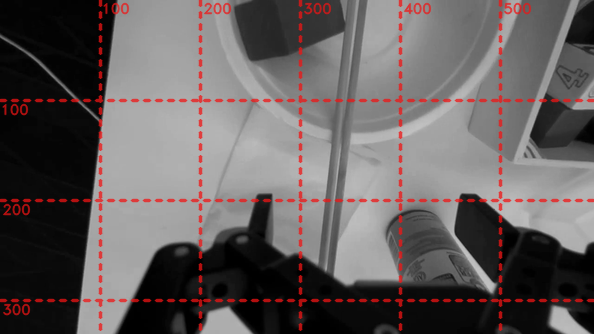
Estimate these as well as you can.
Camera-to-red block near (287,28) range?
16.7 cm
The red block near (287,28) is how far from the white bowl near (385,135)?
8.1 cm
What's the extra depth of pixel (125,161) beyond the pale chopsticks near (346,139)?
7.1 cm
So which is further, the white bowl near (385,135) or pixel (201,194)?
pixel (201,194)
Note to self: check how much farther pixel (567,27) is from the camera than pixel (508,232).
5.4 cm
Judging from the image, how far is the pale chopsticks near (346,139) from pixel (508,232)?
9.4 cm
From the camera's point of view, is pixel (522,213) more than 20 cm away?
yes
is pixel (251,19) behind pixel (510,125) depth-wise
no
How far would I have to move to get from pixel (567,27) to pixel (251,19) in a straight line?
16.5 cm
